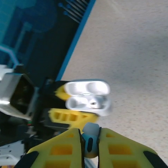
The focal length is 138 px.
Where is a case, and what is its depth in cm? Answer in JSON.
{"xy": [88, 98], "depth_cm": 17.4}
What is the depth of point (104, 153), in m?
0.060
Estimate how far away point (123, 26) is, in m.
0.481
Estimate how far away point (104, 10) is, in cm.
60.4
